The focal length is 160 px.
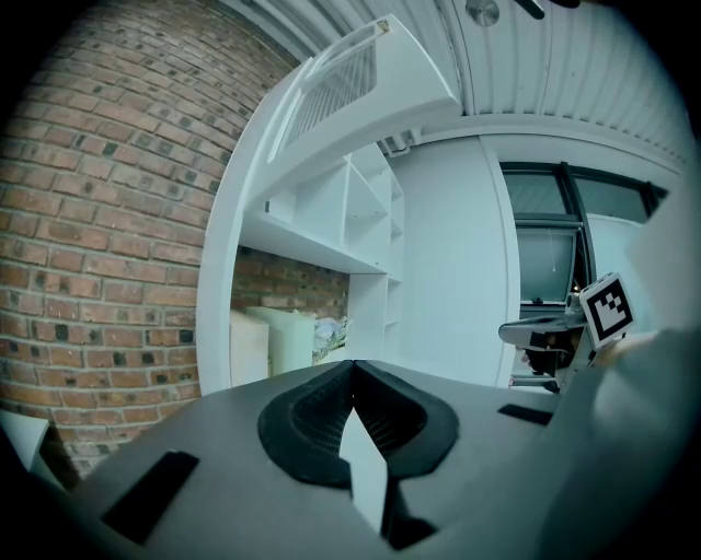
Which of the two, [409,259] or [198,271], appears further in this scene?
[409,259]

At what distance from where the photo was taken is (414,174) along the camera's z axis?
54.24 inches

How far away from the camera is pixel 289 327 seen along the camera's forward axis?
31.6 cm

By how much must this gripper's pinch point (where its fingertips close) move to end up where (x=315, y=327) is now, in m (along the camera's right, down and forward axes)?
(-0.107, 0.080, 0.327)

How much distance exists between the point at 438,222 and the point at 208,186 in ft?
4.732

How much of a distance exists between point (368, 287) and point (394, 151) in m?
1.424

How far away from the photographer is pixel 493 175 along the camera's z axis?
1027 millimetres

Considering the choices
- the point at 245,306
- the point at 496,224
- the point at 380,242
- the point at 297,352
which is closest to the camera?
the point at 297,352

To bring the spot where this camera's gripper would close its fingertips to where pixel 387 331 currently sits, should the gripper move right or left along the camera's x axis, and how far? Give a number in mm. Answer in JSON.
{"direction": "right", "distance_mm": 223}

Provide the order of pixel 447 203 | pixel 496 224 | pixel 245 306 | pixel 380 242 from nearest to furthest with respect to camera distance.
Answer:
pixel 245 306 < pixel 380 242 < pixel 496 224 < pixel 447 203

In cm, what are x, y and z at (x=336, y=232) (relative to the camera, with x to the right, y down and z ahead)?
(-4.5, -13.8, 47.7)

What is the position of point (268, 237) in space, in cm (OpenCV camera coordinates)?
(-20.1, -9.9, 36.9)

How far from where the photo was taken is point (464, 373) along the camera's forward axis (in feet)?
3.222

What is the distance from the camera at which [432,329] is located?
1.150 metres

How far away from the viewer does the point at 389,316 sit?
1055 millimetres

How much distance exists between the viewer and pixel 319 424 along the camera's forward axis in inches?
2.69

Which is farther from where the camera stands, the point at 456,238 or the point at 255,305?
the point at 456,238

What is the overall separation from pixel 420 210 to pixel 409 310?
854 mm

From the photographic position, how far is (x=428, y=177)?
51.47 inches

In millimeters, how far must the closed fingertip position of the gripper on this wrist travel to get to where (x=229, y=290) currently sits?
228

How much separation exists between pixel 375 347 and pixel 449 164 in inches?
65.57

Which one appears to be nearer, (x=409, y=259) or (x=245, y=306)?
(x=245, y=306)

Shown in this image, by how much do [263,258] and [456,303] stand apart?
1.240 metres

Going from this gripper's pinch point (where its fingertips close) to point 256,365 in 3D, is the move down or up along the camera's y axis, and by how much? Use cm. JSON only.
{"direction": "down", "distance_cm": 9.5}

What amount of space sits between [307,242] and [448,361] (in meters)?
1.269

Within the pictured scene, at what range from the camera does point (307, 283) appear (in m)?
0.761

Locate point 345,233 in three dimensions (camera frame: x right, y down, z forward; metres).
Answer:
(-0.037, -0.258, 0.916)
